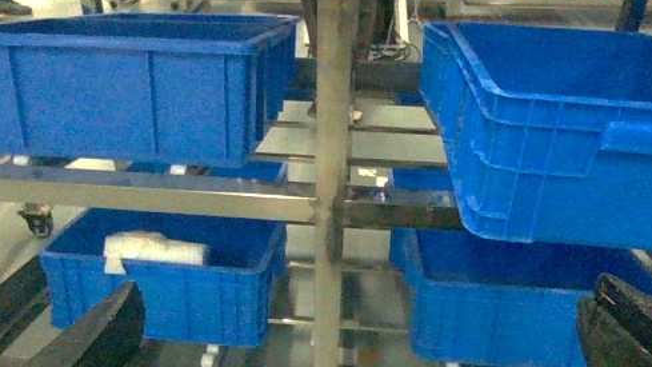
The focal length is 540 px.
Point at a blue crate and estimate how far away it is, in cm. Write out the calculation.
Position in the image: (212, 303)
Opposite edges: (44, 268), (271, 285)
Apparent span = √((271 - 44)² + (285 - 268)²) = 228 px
True span ≈ 40.7 cm
Depth = focal length × true span / apparent span = 540 × 40.7 / 228 = 96.4 cm
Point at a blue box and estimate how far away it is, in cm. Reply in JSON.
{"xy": [604, 147], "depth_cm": 50.3}
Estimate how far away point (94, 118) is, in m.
0.736
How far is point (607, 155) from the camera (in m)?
0.523
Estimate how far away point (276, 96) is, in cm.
96.7
